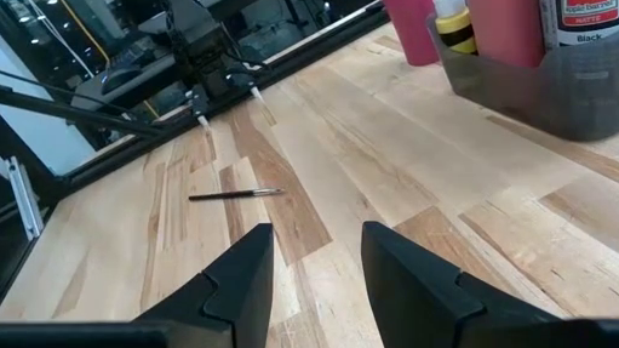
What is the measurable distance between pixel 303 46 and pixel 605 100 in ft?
1.89

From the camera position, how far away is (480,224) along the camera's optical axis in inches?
11.05

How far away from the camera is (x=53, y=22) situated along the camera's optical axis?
3.30 meters

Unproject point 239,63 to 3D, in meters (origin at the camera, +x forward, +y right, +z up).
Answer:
(0.748, -0.136, 0.212)

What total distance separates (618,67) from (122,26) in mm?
4049

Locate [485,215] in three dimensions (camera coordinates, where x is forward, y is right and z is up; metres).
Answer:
(0.286, 0.124, -0.029)

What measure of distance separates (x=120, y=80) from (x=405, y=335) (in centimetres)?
120.7

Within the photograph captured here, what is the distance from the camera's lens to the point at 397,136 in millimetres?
413

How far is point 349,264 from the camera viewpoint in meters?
0.30

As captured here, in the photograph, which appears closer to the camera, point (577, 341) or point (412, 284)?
point (577, 341)

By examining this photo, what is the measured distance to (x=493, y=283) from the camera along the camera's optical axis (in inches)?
9.51

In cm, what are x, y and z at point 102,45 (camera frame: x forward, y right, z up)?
(352.2, -192.7, 119.5)

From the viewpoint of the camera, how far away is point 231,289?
0.07m

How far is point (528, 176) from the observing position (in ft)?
0.98

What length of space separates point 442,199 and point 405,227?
38 millimetres

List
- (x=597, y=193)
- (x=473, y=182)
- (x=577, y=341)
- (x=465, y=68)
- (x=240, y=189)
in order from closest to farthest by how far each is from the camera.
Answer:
(x=577, y=341)
(x=597, y=193)
(x=473, y=182)
(x=465, y=68)
(x=240, y=189)

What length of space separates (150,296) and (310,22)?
341.8 cm

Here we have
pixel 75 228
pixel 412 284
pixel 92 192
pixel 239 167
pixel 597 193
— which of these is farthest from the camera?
pixel 92 192

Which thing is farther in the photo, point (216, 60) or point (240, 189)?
point (216, 60)

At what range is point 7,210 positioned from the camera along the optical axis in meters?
0.71

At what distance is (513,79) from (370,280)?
0.30 metres

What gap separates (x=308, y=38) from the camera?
80.3 centimetres

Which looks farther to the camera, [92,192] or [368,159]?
[92,192]
